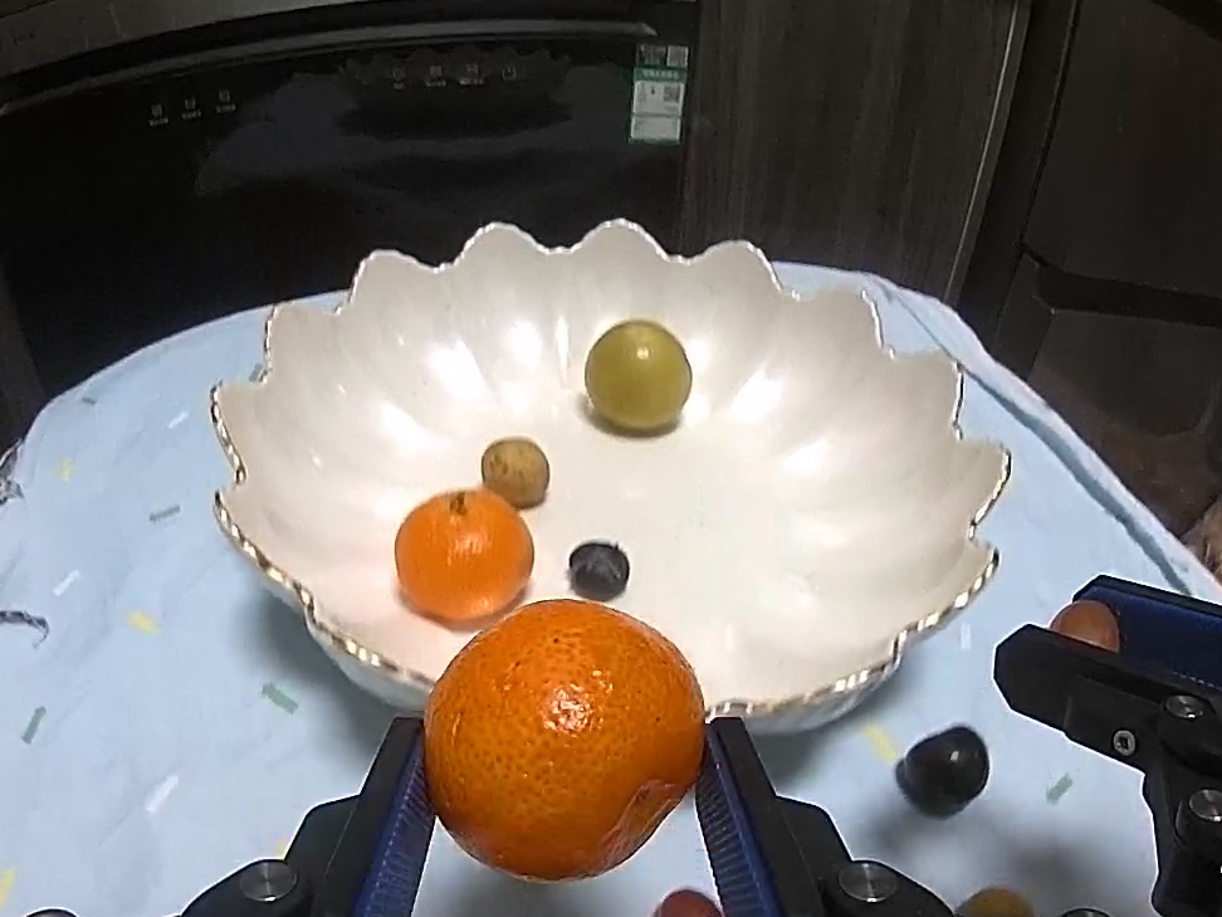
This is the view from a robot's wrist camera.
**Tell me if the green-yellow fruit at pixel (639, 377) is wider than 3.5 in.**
no

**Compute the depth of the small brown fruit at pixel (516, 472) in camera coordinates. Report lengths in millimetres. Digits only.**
289

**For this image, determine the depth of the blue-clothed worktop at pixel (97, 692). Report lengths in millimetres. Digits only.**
231

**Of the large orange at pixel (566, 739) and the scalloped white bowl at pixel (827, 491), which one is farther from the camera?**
scalloped white bowl

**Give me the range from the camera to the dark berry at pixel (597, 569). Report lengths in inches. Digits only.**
10.4

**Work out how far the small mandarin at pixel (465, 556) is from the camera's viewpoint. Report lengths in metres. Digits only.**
0.242

